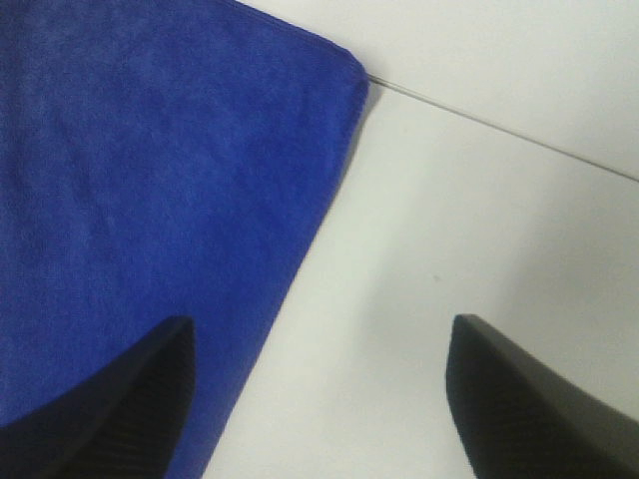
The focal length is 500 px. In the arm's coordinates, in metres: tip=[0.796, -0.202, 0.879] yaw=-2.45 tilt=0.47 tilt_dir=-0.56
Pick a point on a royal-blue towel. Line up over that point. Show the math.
Royal-blue towel: pixel (176, 134)
Spot straight below the gripper: (354, 305)
Error right in the image ≈ -0.097 m
Error up in the image ≈ 0.090 m
Image right, in the arm's axes = (cos(yaw), sin(yaw)) = (cos(-2.45), sin(-2.45)) = (-0.770, -0.638)
Image up, in the arm's axes = (-sin(yaw), cos(yaw)) = (0.638, -0.770)
Move = error right × image right + error up × image up = -0.097 × (-0.770, -0.638) + 0.090 × (0.638, -0.770) = (0.132, -0.007) m
Target = tip + move = (0.796, -0.202) + (0.132, -0.007) = (0.928, -0.209) m
Length of the move = √(0.132² + (-0.007)²) = 0.132 m
Lined up before moving (within 0.02 m)? 0.132 ≥ 0.02, so no
